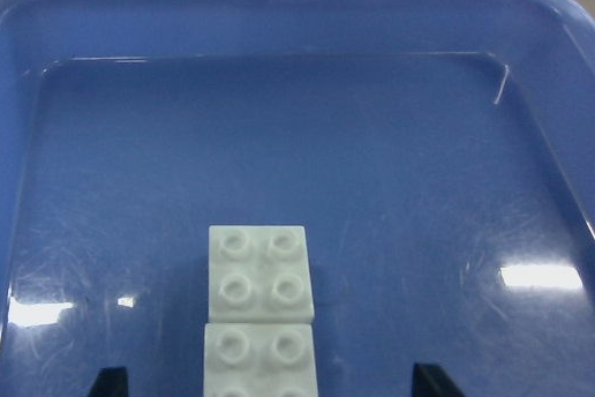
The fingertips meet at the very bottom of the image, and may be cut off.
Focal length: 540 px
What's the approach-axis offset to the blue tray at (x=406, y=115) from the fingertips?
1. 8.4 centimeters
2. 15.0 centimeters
1
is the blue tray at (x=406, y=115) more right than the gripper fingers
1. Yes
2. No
1
